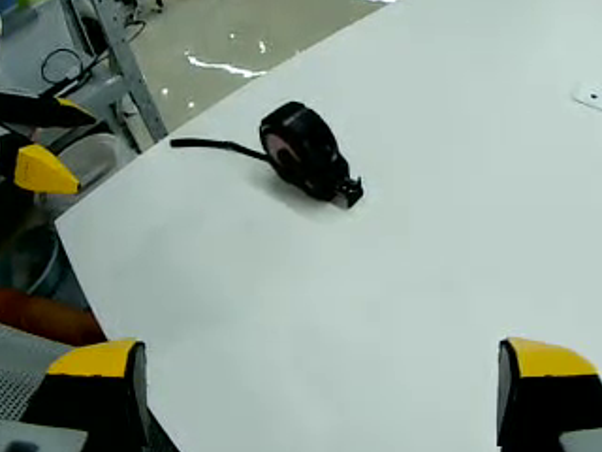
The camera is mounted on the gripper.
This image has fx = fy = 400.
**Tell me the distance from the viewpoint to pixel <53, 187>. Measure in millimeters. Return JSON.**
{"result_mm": 250}

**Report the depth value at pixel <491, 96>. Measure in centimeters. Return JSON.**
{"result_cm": 45.7}

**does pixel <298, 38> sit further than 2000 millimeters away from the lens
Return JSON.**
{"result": true}

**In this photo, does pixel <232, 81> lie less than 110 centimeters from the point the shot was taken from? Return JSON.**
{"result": false}

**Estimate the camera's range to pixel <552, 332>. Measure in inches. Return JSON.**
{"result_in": 10.1}

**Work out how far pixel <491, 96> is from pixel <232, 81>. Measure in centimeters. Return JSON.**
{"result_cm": 216.3}

